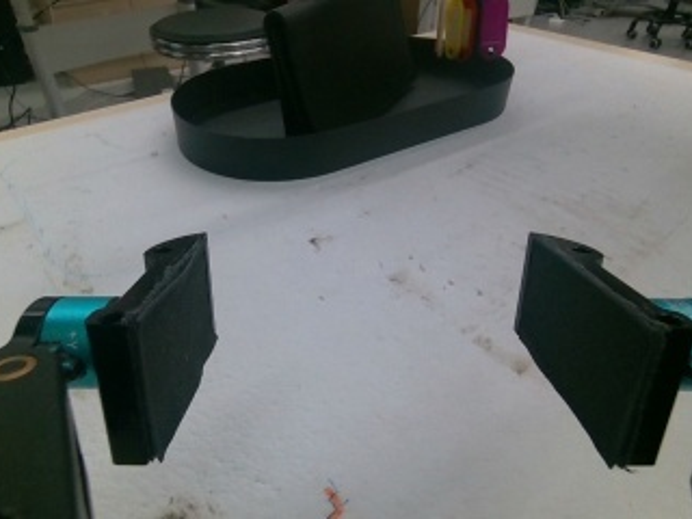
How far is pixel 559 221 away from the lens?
10.91 inches

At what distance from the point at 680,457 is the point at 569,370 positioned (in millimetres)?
114

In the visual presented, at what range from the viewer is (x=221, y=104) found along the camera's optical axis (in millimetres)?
392

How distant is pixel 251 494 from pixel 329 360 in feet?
0.199

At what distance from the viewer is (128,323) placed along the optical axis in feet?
0.217

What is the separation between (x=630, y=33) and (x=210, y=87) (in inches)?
137.50

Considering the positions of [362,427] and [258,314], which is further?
[258,314]

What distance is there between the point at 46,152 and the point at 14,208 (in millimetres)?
76

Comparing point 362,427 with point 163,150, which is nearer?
point 362,427

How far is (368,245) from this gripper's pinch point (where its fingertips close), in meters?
0.141

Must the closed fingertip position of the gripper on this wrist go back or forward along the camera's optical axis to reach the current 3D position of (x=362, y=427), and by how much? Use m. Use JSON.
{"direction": "forward", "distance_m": 0.057}

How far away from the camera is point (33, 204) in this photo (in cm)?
27.8

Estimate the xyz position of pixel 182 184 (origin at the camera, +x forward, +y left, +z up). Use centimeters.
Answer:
(29.9, 10.6, 4.8)

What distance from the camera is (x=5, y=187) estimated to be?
0.294 m

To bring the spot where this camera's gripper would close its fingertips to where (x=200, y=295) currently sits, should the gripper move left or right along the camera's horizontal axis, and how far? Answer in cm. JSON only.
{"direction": "left", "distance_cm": 3.4}

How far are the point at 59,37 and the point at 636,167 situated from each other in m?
1.780

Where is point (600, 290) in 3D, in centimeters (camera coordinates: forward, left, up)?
(8.2, -4.3, -0.5)

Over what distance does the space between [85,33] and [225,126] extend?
157.1 centimetres

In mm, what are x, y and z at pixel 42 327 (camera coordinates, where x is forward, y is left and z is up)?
(75, 50, -11)

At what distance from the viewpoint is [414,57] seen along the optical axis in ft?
1.558

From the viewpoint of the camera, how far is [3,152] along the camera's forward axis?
13.00 inches

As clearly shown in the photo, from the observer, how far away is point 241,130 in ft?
1.197

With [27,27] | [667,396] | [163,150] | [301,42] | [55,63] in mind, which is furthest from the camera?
[55,63]

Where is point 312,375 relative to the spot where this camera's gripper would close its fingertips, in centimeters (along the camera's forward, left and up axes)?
(7.3, 1.8, -3.9)

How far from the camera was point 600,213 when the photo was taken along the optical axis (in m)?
0.285

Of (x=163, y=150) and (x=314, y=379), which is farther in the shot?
(x=163, y=150)

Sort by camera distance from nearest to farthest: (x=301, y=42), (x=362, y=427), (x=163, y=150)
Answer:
(x=362, y=427) → (x=301, y=42) → (x=163, y=150)
